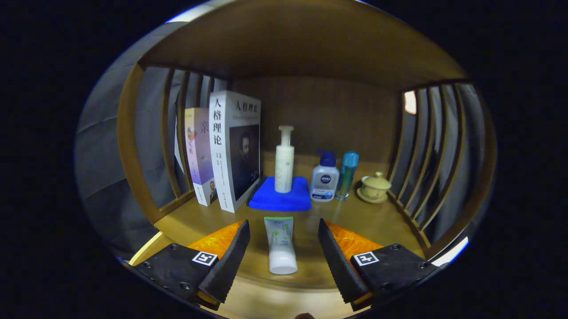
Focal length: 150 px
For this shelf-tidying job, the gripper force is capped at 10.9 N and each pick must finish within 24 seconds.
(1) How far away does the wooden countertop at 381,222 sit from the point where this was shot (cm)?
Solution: 24.4 centimeters.
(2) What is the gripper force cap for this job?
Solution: 10.9 N
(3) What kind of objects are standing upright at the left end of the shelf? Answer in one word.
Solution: Books
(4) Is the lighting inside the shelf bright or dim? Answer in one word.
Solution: Dim
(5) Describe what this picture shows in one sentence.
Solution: A fisheye view shows a two-fingered gripper in front of a wooden shelf holding books, a white pump bottle on a blue cloth, other bottles, a lidded cup and a white tube.
